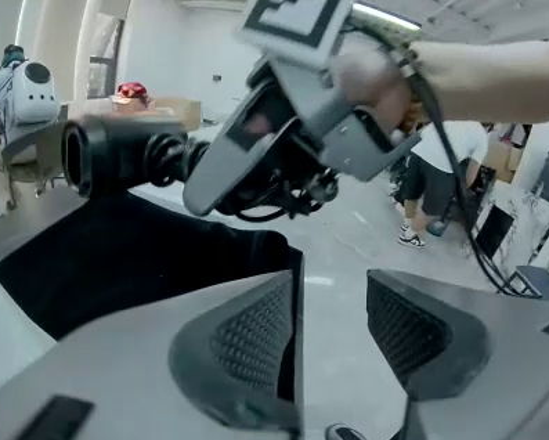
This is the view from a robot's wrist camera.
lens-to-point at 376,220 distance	2.02 metres.
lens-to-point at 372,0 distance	1.84 metres.
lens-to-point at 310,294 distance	1.24 metres.
